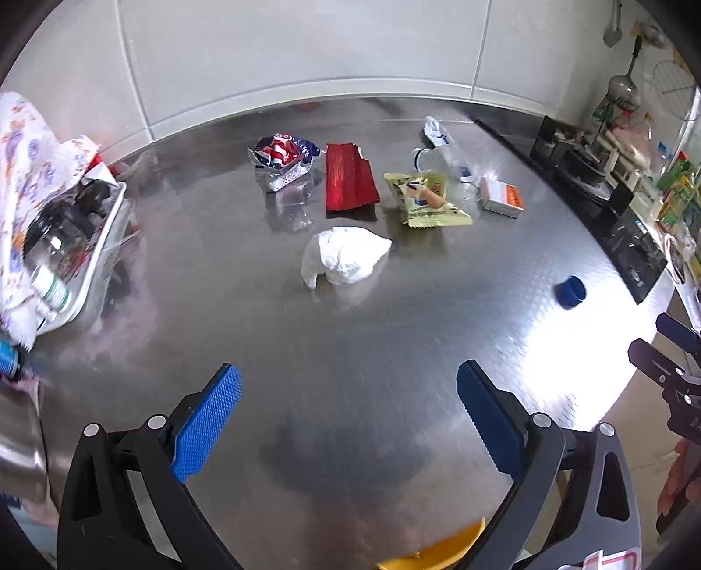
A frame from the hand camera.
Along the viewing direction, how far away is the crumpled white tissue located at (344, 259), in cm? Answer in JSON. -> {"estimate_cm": 18.6}
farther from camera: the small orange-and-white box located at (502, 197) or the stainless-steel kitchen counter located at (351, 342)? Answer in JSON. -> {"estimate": "small orange-and-white box"}
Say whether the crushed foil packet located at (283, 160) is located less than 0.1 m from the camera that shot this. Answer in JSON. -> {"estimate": false}
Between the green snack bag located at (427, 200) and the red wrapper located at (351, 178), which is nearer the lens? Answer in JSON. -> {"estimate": "green snack bag"}
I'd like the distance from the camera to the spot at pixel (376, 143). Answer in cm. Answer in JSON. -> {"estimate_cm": 35.3}
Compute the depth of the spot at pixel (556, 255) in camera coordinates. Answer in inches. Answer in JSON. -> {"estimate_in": 9.6}
